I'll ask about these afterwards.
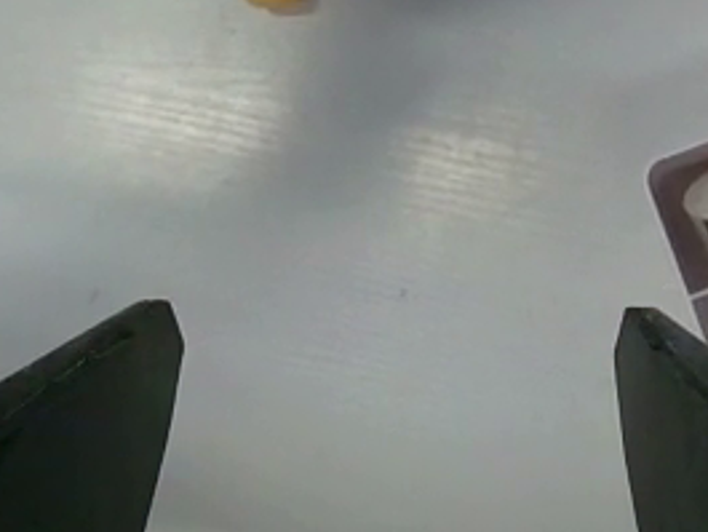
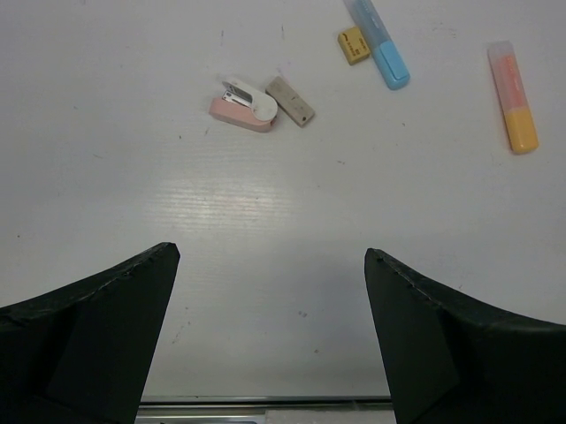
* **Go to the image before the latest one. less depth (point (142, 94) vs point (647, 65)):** point (647, 65)
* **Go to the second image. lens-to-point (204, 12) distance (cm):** 36.6
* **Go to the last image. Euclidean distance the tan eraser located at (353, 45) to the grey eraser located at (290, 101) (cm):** 8.7
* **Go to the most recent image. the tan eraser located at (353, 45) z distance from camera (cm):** 35.4
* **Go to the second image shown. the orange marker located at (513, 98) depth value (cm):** 35.0
